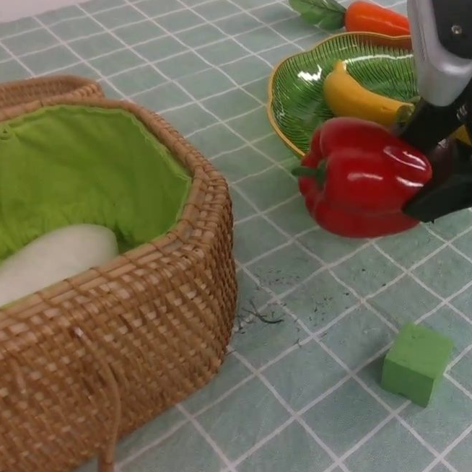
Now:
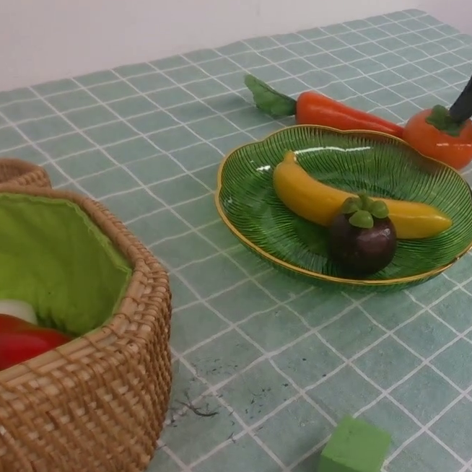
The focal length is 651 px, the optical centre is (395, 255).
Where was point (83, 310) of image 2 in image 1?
[148, 220]
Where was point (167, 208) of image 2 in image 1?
[221, 122]
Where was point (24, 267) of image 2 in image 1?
[87, 180]
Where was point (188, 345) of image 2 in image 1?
[250, 256]
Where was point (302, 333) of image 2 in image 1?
[360, 245]
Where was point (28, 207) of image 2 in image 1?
[87, 118]
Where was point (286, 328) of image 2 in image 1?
[344, 241]
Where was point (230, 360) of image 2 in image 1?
[291, 271]
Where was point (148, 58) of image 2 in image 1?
out of view
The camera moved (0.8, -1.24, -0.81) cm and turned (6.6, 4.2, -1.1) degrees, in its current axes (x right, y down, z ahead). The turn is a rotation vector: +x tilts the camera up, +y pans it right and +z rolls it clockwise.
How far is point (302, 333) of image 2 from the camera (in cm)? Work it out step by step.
In image 1: (360, 245)
Lens distortion: small
Without the rotation = (360, 245) rotated by (-6.6, -4.2, 1.1) degrees = (311, 319)
Shift in y = 319 - 333 = -14 px
Pixels from centre = 319 - 255 = 64 px
Depth = (focal length * move down - pixels from centre * move ahead) / shift = (651 * (-1.24) - 64 * (-0.81)) / (-14) = (-807.24 - (-51.84)) / (-14) = -755.4 / (-14) = 54.0 cm
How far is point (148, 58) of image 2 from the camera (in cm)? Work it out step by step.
In image 1: out of view, so can't triangulate
Depth ~ 83.6 cm
